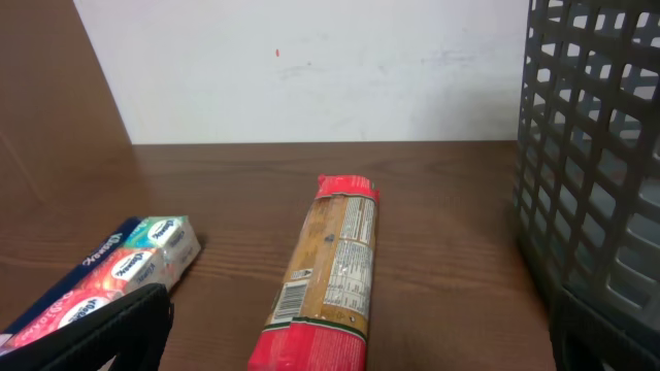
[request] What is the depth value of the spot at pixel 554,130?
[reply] 24.4 cm
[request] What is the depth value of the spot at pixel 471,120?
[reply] 57.7 cm
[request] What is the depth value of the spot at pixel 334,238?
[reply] 35.0 cm
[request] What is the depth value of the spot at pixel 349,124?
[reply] 61.6 cm
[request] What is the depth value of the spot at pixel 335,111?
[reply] 60.6 cm
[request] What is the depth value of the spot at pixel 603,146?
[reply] 18.7 cm
